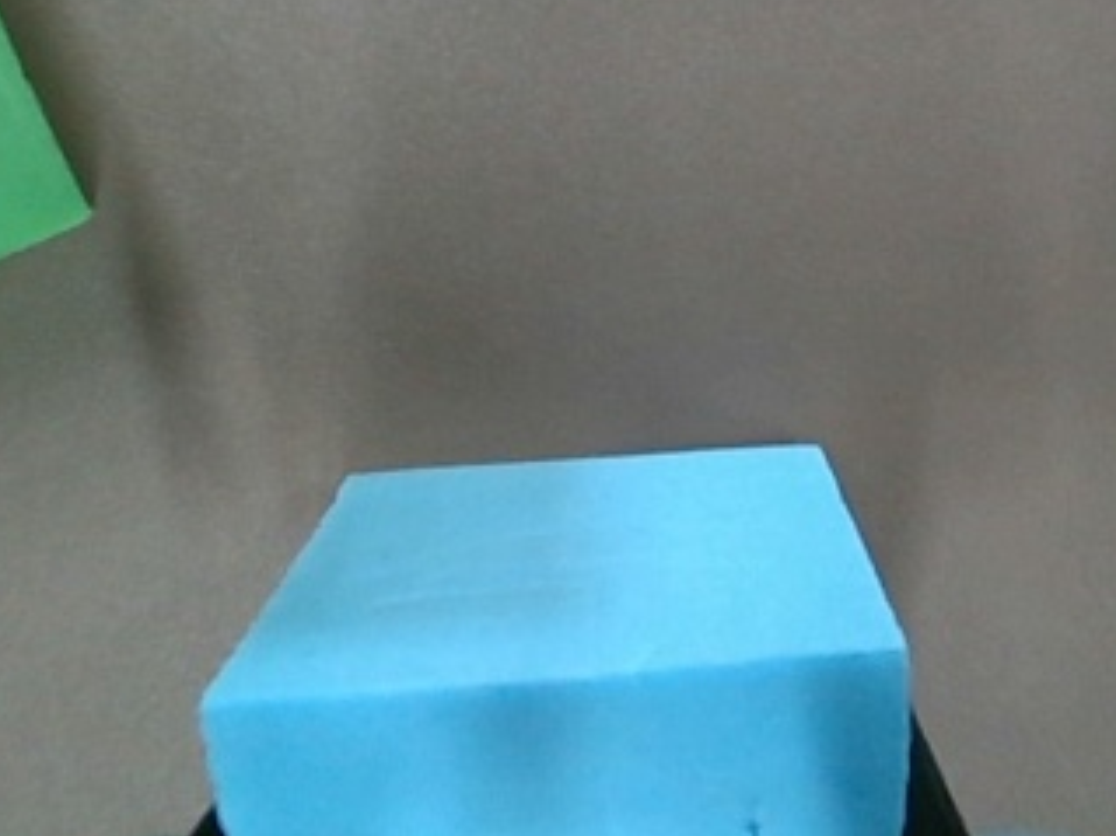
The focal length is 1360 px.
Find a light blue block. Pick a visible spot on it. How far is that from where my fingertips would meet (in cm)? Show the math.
Where the fingertips would meet: at (597, 750), depth ≈ 16.4 cm
Light blue block: at (558, 725), depth ≈ 11.4 cm
Forward = object depth − fingertip depth = 11.4 − 16.4 = -5.0 cm
Right of the fingertips ≈ 0.0 cm
Down from the fingertips ≈ -2.0 cm
Distance = √(forward² + right² + down²) = √((-5.0)² + 0.0² + (-2.0)²) = 5.4 cm
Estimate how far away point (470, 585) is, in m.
0.134
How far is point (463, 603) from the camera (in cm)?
12.9
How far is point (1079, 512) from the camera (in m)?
0.179
